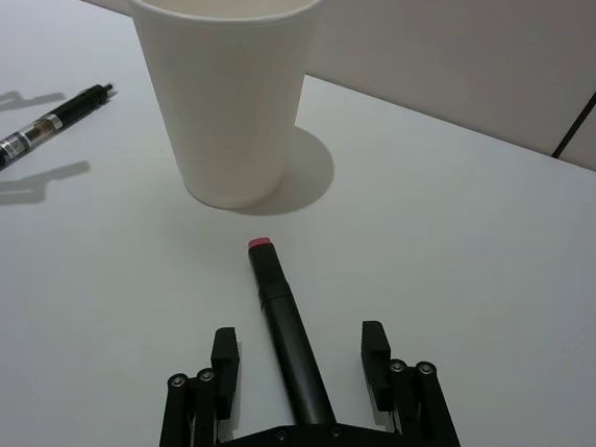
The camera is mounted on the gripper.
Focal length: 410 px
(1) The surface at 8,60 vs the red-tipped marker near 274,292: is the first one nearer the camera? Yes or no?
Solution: no
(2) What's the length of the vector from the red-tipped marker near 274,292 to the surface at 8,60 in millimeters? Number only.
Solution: 312
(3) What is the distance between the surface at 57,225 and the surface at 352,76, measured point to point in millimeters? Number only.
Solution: 244
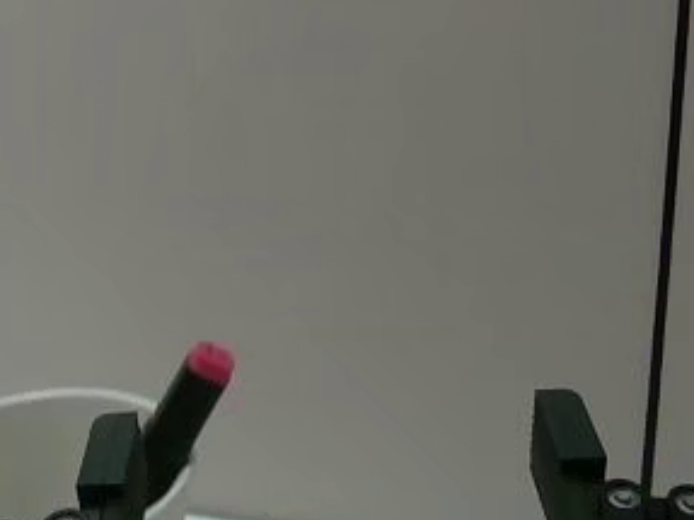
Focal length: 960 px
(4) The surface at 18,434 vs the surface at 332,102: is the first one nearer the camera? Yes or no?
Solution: yes
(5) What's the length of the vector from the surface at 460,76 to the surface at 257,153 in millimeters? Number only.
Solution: 90
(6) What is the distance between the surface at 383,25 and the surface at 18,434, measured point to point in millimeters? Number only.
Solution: 197
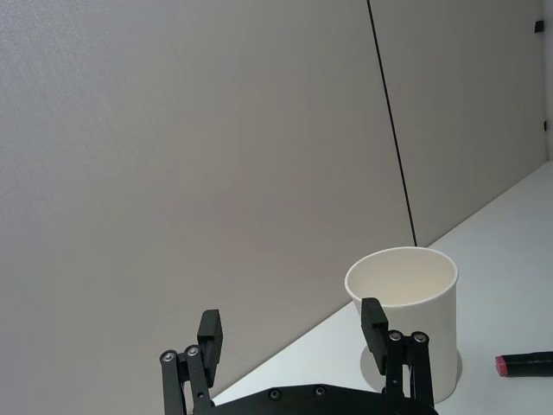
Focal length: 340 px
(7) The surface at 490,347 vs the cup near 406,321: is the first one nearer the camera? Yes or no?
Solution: no
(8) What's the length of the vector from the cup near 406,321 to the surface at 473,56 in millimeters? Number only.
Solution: 478
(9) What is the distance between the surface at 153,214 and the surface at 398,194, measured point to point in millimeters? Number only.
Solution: 334
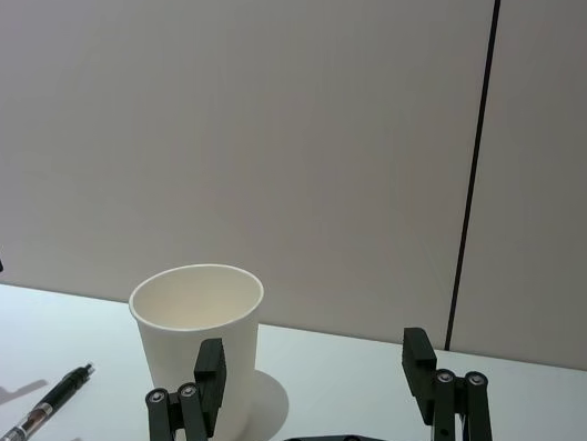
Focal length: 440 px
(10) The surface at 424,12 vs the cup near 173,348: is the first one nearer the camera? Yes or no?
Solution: no
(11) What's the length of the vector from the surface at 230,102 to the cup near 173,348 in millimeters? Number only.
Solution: 226
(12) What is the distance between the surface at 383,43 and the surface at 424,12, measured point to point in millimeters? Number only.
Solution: 37
